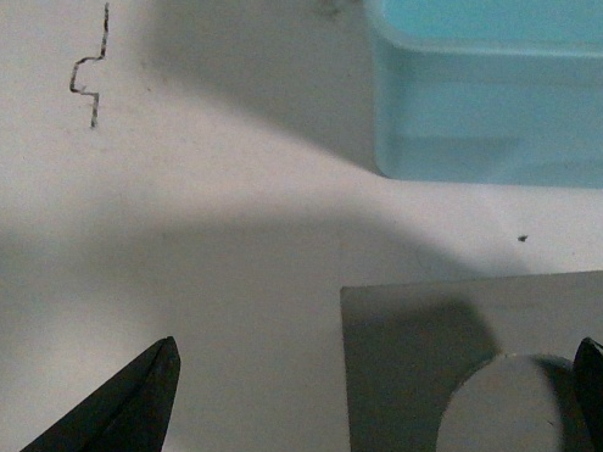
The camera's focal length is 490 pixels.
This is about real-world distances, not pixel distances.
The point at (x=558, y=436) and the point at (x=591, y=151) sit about 102 millimetres from each other.
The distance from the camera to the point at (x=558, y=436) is 113 millimetres.
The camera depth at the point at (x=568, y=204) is 205 millimetres.
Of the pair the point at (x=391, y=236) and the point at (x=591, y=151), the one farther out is the point at (x=391, y=236).
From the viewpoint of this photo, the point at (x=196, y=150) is 228 millimetres away.
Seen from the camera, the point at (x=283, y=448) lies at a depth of 186 millimetres.
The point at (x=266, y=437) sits 188 millimetres from the camera.
